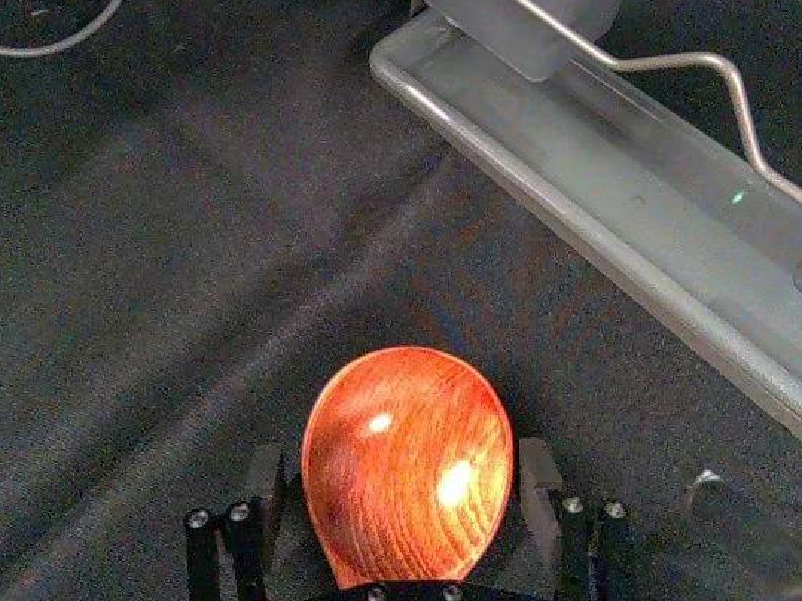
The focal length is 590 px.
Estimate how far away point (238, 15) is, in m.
0.265
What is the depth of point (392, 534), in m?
0.165
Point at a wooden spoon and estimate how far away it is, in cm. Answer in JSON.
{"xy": [406, 445], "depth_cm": 17.3}
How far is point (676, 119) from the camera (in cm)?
22.7
